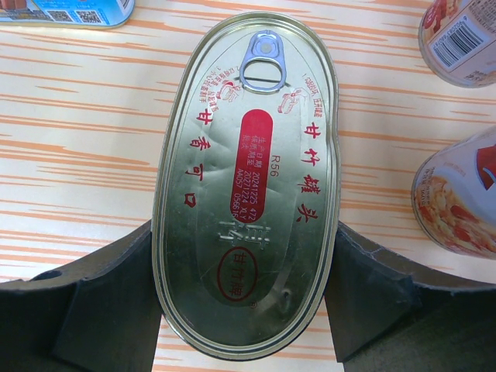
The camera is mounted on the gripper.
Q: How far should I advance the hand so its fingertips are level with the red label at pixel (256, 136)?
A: Still 1 cm.
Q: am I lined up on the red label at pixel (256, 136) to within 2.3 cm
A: no
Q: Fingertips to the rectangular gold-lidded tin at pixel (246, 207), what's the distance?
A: 4 cm from the fingertips.
